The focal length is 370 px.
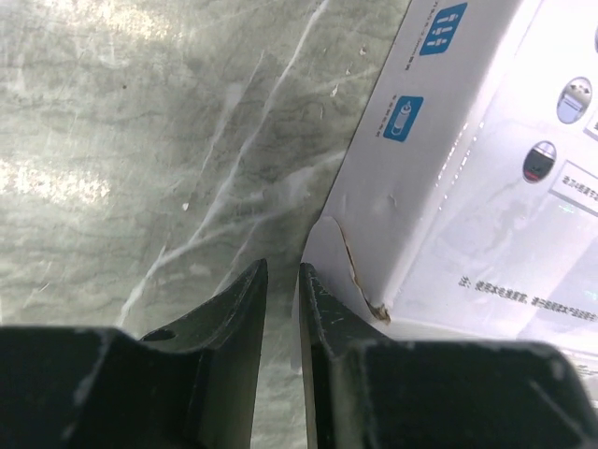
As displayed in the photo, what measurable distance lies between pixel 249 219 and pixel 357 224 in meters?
0.047

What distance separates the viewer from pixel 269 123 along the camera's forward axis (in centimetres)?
14.4

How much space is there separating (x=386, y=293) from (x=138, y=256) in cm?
9.7

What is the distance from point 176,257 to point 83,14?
9.0 cm

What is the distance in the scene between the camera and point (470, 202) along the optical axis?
0.372 feet

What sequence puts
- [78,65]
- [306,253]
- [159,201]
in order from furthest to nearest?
[306,253]
[159,201]
[78,65]

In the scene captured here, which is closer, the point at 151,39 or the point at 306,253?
the point at 151,39

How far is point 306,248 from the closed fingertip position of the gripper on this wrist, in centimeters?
2.2

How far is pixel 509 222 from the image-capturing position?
0.121 meters

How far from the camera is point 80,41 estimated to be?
4.57 inches

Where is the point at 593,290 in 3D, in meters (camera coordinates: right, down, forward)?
(0.122, 0.026, 0.149)

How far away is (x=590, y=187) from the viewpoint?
13.0cm

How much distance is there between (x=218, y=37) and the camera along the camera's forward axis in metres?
0.128

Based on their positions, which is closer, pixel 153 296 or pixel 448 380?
pixel 448 380

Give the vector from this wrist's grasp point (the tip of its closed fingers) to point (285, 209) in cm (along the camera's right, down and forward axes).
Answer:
(0.1, -2.5, 1.0)

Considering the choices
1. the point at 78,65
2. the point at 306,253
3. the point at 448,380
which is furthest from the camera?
the point at 306,253

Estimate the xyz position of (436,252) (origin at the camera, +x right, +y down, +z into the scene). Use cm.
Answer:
(4.4, 0.8, 11.6)

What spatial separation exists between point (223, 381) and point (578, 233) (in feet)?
0.460

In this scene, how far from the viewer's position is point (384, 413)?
0.099 feet

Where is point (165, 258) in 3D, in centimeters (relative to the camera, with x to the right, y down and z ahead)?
(-5.4, 1.3, 15.1)

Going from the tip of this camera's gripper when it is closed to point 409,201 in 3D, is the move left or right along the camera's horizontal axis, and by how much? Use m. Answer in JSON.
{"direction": "right", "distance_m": 0.042}

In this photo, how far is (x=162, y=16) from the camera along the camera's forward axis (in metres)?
0.120

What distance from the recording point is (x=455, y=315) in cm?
12.9

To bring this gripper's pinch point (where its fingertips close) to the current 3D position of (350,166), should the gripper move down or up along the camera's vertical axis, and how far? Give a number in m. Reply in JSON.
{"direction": "up", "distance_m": 0.043}

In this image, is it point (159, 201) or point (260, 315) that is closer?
point (260, 315)

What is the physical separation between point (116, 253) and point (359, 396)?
5.37 inches

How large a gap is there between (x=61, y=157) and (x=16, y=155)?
0.013m
